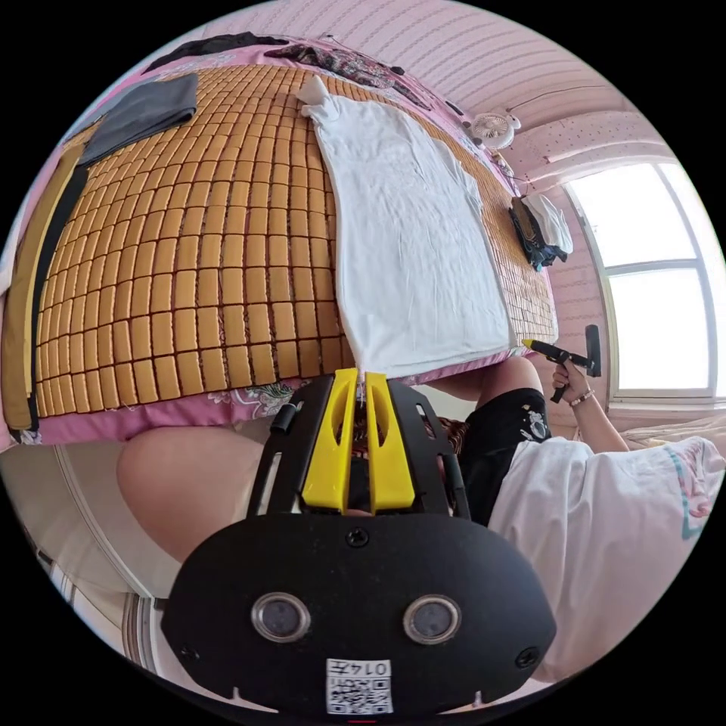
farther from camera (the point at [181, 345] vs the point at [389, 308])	the point at [389, 308]
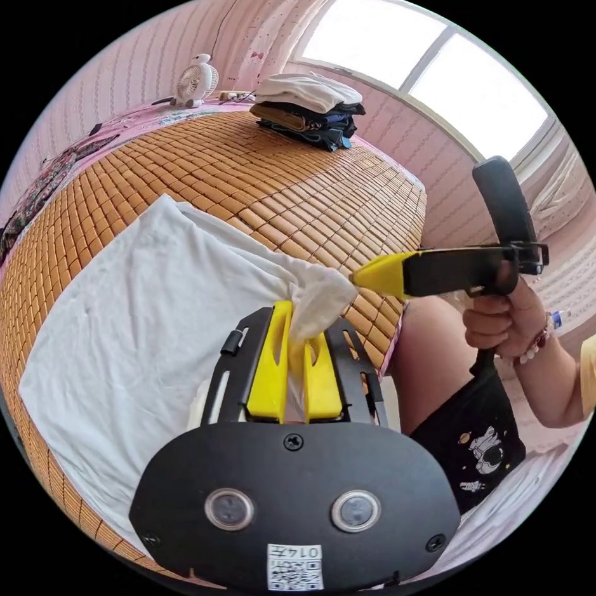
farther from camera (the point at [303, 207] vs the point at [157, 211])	the point at [303, 207]
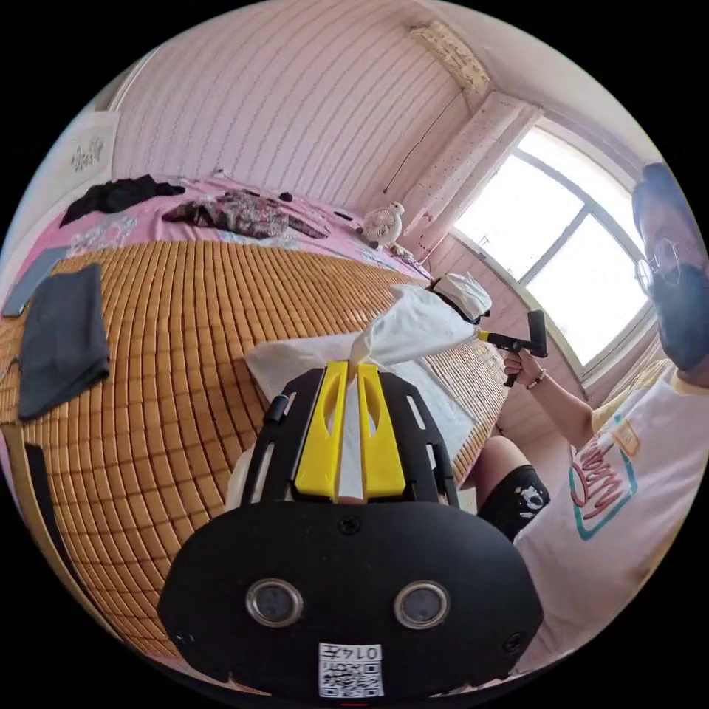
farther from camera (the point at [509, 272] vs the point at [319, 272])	the point at [509, 272]
